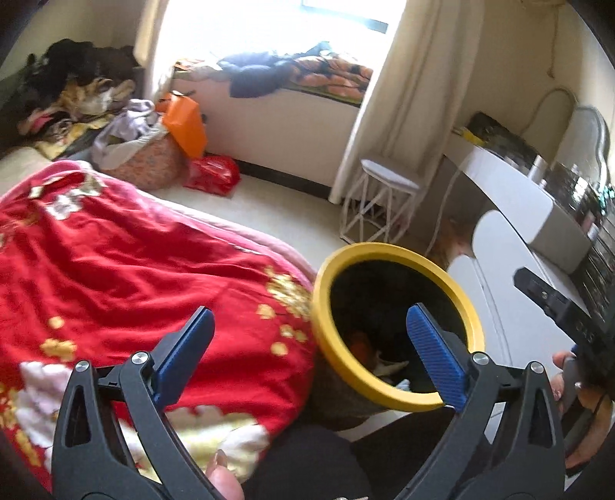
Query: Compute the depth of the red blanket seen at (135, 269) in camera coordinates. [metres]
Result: The depth is 0.232 metres.
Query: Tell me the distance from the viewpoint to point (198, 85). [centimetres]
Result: Roughly 121.6 centimetres from the viewpoint.
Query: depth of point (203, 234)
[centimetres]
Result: It's roughly 30.9 centimetres from the lens.
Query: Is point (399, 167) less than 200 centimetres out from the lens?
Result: Yes.
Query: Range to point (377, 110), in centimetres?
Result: Approximately 98.0 centimetres.
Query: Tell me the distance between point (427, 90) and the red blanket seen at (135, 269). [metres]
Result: I'd say 1.355 metres.
